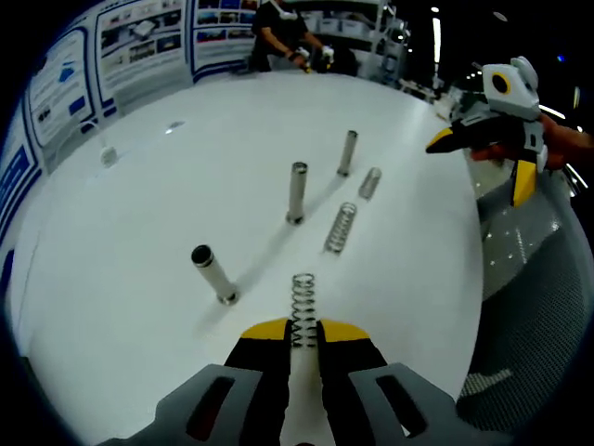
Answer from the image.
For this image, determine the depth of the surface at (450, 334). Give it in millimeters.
about 113 mm
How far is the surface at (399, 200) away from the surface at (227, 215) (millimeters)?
about 193 mm
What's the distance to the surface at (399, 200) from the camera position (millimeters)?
about 215 mm
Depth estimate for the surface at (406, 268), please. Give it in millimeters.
about 156 mm
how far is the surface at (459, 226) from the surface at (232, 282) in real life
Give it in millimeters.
about 272 mm
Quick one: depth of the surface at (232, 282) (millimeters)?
about 137 mm
